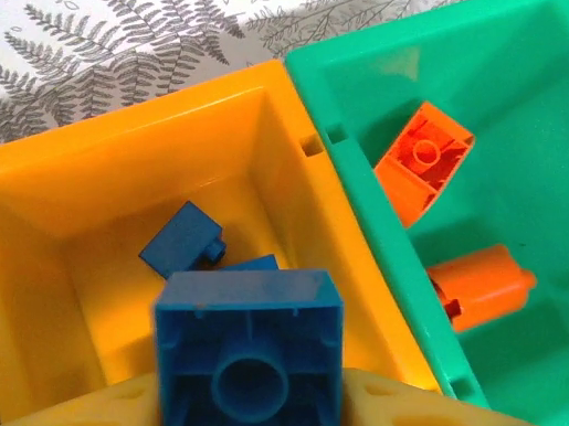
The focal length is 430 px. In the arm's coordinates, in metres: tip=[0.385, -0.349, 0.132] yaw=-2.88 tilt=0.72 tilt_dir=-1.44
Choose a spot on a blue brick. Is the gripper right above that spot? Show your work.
Blue brick: at (250, 380)
Going straight down, the gripper lands at: (255, 388)
Gap right in the image: about -0.002 m
Gap up in the image: about 0.003 m
Image right, in the arm's axes = (cos(yaw), sin(yaw)) = (cos(-2.88), sin(-2.88)) = (-0.966, -0.259)
Image up, in the arm's axes = (-sin(yaw), cos(yaw)) = (0.259, -0.966)
Move = gap right * image right + gap up * image up = -0.002 * (-0.966, -0.259) + 0.003 * (0.259, -0.966) = (0.003, -0.002) m
Target = tip + move = (0.385, -0.349) + (0.003, -0.002) = (0.388, -0.351) m
Distance to move = sqrt(0.003^2 + (-0.002)^2) = 0.004 m
Lined up (within 0.02 m)? 0.004 < 0.02, so yes
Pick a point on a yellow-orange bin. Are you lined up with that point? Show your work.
Yellow-orange bin: at (120, 155)
Going straight down, the gripper lands at: (255, 388)
Gap right in the image: about -0.041 m
Gap up in the image: about 0.073 m
Image right, in the arm's axes = (cos(yaw), sin(yaw)) = (cos(-2.88), sin(-2.88)) = (-0.966, -0.259)
Image up, in the arm's axes = (-sin(yaw), cos(yaw)) = (0.259, -0.966)
Move = gap right * image right + gap up * image up = -0.041 * (-0.966, -0.259) + 0.073 * (0.259, -0.966) = (0.059, -0.060) m
Target = tip + move = (0.385, -0.349) + (0.059, -0.060) = (0.444, -0.409) m
Distance to move = sqrt(0.059^2 + (-0.060)^2) = 0.084 m
Lined up (within 0.02 m)? 0.084 >= 0.02, so no
